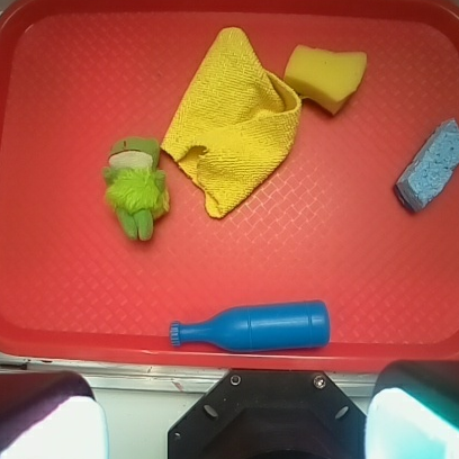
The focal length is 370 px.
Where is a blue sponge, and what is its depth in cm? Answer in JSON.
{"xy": [432, 164], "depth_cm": 26.4}
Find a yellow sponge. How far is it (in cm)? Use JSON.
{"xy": [326, 77], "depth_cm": 27.1}
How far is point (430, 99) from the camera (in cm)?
28.6
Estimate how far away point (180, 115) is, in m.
0.281
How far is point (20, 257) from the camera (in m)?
0.283
